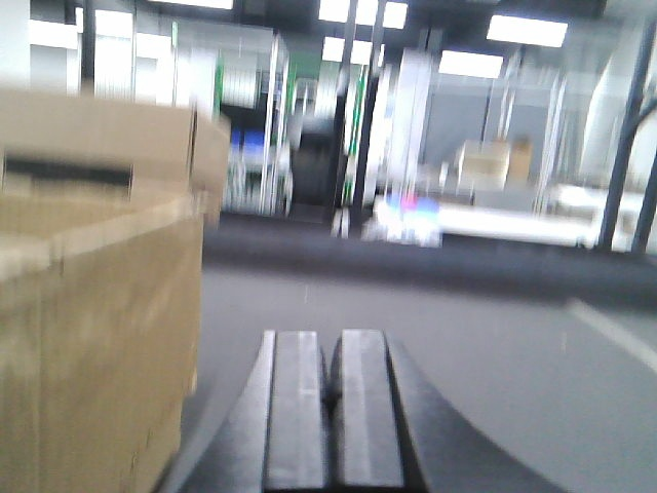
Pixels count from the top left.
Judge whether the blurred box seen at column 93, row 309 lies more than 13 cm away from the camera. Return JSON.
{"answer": true}
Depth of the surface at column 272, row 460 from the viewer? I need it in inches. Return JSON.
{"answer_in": 2.8}
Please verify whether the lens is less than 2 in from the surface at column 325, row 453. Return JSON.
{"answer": false}
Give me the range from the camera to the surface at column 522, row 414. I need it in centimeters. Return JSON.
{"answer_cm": 50.9}
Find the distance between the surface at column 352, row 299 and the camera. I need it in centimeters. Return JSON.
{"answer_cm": 85.7}
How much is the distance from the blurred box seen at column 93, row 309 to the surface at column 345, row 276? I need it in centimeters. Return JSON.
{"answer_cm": 80.1}
